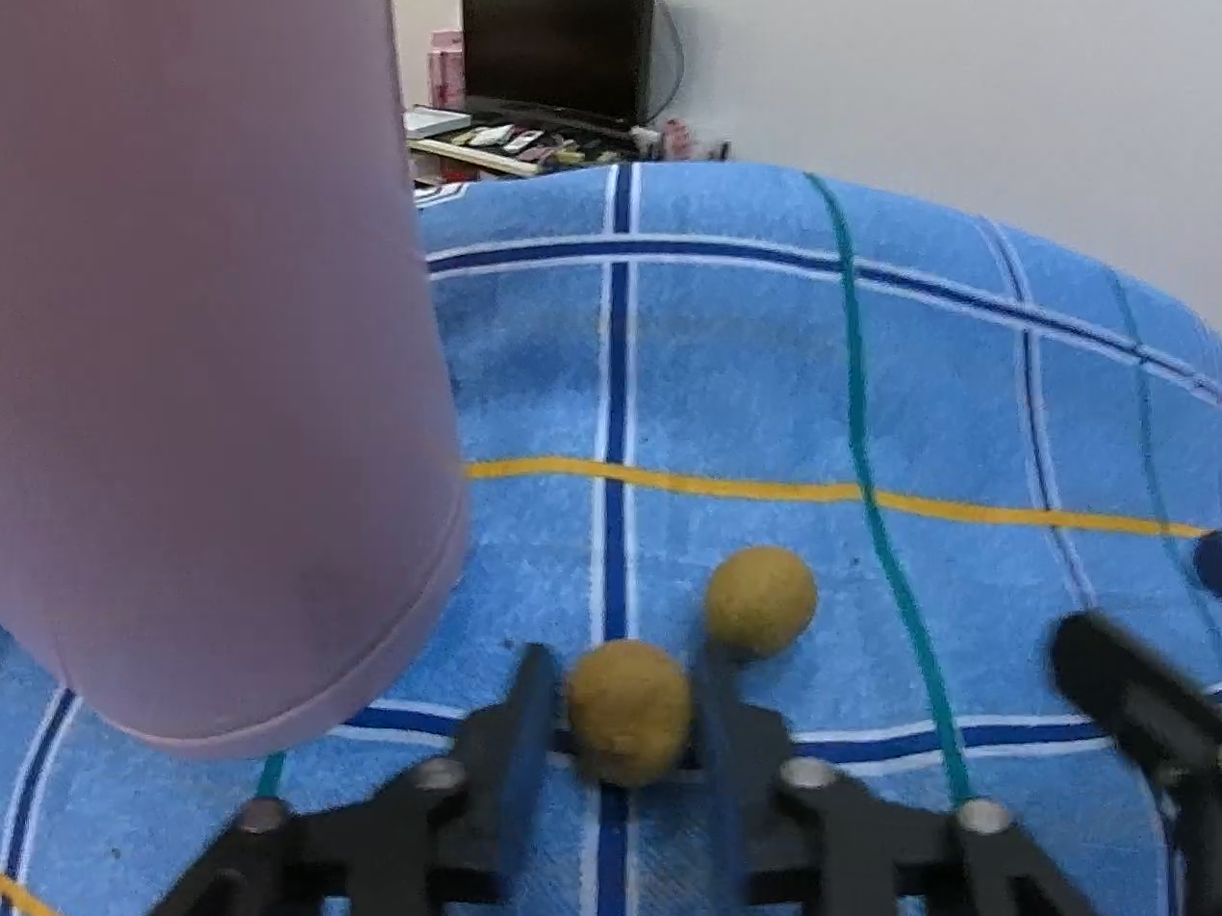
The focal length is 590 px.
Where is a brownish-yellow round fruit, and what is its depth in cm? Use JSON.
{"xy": [625, 692], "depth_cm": 10.4}
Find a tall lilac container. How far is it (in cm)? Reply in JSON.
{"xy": [160, 396], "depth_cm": 5.6}
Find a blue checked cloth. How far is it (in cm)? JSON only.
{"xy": [657, 315], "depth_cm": 17.4}
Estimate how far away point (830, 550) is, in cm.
15.2
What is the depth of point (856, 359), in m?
0.172
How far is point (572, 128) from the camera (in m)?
1.362
